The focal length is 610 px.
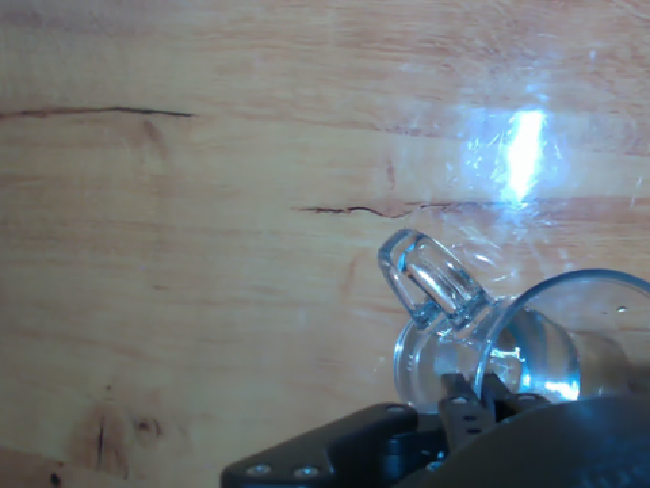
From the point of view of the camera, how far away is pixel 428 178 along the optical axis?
39.9 centimetres

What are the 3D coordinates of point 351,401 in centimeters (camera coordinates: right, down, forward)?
(1.8, 10.7, 41.5)

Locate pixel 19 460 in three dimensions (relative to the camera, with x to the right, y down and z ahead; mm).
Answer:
(-238, 169, 499)

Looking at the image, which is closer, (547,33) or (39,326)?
(547,33)

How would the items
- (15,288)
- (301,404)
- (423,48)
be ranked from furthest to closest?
(15,288) → (301,404) → (423,48)

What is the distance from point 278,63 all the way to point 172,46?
8.4 cm

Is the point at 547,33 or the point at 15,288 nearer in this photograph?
the point at 547,33

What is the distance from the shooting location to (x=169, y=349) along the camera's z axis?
45.8 centimetres

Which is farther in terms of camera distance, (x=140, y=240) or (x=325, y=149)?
(x=140, y=240)

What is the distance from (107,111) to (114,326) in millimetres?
160

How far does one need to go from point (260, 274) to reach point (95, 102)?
0.185 m

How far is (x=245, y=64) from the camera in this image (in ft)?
1.441

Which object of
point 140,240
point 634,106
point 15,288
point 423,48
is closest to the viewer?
point 634,106

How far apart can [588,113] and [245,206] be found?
23.5 cm

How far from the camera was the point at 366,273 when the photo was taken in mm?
411

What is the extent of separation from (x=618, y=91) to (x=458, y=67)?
0.325ft

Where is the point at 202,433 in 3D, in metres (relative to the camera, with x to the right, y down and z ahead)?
(-0.088, 0.136, 0.449)

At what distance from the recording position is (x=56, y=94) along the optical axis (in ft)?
1.601

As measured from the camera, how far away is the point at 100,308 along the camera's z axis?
476 mm

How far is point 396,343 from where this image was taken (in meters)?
0.403

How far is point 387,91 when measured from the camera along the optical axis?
40.7 centimetres

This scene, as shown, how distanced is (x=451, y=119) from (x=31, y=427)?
39.5cm

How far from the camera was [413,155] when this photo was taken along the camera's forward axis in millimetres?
402
